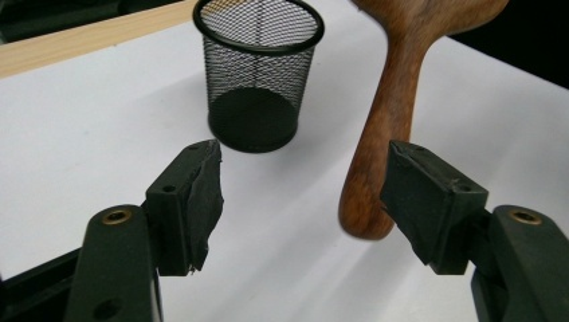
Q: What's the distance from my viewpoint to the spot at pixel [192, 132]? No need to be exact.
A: The camera is 10 inches from the spot at pixel [192, 132].
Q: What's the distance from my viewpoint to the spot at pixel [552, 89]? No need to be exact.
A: The camera is 15 inches from the spot at pixel [552, 89].
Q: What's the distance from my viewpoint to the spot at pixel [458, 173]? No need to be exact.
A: The camera is 3 inches from the spot at pixel [458, 173].
